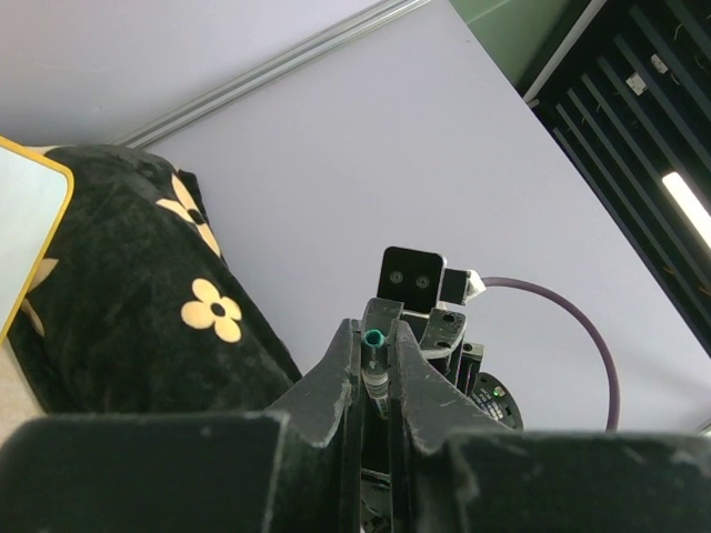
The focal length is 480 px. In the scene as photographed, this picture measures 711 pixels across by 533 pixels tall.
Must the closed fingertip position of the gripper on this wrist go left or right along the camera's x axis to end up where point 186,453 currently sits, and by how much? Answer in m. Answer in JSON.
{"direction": "left", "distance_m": 0.019}

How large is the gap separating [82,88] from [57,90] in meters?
0.036

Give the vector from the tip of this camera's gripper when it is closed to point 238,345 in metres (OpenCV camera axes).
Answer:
(-0.181, 0.100, 0.577)

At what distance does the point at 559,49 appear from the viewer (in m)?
2.503

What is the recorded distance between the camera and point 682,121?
2217mm

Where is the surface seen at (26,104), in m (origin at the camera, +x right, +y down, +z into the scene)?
(-0.494, -0.243, 0.734)

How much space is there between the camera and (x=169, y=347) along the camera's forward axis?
65.7cm

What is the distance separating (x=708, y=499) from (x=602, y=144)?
310.0cm

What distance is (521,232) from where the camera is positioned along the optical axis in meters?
0.917

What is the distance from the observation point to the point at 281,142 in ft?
3.133

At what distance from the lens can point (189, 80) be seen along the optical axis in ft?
2.887

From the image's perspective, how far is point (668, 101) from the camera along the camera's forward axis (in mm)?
2238

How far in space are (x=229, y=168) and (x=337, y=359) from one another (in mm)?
894

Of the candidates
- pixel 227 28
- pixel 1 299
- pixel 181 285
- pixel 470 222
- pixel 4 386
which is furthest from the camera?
pixel 470 222

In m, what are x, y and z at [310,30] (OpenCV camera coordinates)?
(-0.088, -0.462, 0.939)

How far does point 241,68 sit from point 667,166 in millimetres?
2372

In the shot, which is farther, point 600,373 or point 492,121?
point 492,121

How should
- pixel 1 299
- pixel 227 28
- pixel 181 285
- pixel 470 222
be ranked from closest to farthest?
pixel 1 299
pixel 181 285
pixel 227 28
pixel 470 222

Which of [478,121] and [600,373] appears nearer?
[600,373]

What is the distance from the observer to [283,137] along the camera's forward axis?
3.137 ft

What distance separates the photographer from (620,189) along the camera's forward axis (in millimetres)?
2749

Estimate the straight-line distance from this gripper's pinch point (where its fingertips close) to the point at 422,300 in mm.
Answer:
176

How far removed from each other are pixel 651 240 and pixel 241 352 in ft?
9.247

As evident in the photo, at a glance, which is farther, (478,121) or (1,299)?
(478,121)

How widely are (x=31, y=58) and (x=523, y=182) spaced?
32.54 inches

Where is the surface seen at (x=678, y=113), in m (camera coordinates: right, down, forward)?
(1.555, -0.737, 2.226)

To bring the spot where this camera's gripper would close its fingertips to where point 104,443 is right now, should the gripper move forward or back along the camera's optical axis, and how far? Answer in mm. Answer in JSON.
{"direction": "back", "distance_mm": 115}
